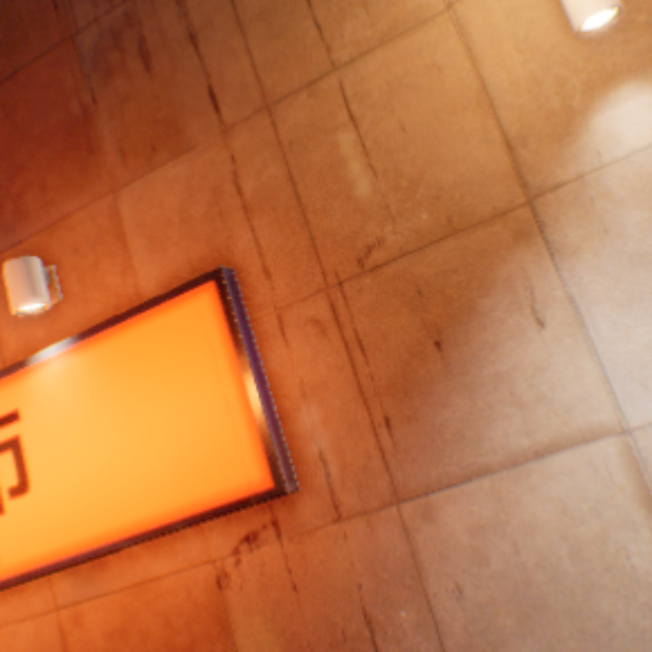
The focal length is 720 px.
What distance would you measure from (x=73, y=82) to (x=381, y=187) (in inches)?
121

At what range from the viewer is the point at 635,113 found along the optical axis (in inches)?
169

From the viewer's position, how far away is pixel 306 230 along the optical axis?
16.9 ft

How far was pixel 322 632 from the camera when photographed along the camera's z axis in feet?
16.2

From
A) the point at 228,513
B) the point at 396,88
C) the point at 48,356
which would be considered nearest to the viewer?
the point at 396,88

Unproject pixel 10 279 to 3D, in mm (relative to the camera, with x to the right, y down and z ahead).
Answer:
(-2488, -380, 5712)

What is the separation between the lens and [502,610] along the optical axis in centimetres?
447

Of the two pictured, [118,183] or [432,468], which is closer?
[432,468]

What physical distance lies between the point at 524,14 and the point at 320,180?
1761 mm

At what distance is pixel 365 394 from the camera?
491 cm

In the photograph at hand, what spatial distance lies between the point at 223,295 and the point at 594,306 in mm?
2516

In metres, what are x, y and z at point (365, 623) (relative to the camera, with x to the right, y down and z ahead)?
(0.26, 1.93, 4.83)

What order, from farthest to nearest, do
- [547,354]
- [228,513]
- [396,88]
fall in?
1. [228,513]
2. [396,88]
3. [547,354]

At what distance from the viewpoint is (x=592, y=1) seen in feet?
13.1

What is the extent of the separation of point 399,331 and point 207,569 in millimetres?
2244

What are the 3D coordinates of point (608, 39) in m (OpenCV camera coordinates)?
(1.76, -1.80, 4.36)

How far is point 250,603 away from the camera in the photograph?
204 inches

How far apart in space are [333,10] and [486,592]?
412cm

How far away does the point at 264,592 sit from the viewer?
514 cm

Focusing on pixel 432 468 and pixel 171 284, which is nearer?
pixel 432 468

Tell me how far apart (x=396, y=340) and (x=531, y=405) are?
966 mm

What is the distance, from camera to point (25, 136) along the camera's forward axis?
20.8 ft

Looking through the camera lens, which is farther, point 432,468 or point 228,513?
point 228,513
